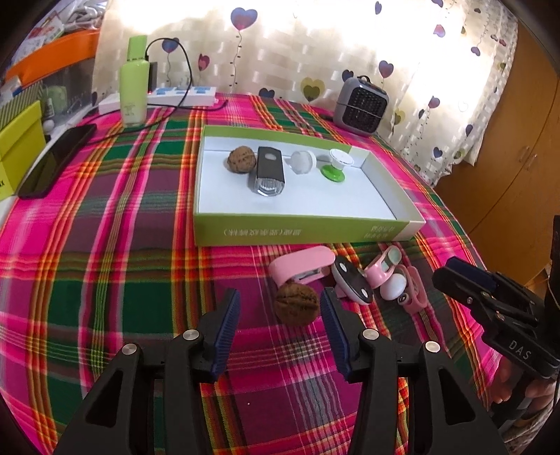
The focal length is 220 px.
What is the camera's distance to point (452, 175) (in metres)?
0.77

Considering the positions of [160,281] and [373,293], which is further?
[373,293]

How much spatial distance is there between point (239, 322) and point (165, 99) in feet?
1.32

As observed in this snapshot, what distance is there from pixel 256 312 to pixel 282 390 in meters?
0.06

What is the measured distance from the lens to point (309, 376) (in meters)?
0.12

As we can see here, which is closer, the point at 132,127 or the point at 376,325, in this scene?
the point at 376,325

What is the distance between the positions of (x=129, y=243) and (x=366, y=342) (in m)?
0.17

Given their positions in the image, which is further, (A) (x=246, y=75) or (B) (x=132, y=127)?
(A) (x=246, y=75)

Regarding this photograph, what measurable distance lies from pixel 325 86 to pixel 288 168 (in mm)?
433

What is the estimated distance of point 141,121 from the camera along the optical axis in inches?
9.98

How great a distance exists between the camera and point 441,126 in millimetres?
632

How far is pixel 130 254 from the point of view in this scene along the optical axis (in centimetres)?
13.5

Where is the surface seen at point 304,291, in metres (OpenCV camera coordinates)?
(0.016, 0.034, 0.132)

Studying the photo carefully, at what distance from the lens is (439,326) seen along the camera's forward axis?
16.4 centimetres

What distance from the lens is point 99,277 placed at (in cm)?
11.5

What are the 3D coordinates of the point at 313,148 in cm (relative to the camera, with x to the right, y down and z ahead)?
(4.5, -12.0, 26.8)

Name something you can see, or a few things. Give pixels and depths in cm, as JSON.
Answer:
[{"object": "small translucent white container", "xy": [303, 162], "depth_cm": 23.7}, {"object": "black flashlight", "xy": [268, 172], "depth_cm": 20.0}, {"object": "brown walnut", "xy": [242, 159], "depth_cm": 20.3}, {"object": "shallow green-sided box", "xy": [300, 230], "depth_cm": 16.6}]

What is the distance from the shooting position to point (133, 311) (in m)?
0.11
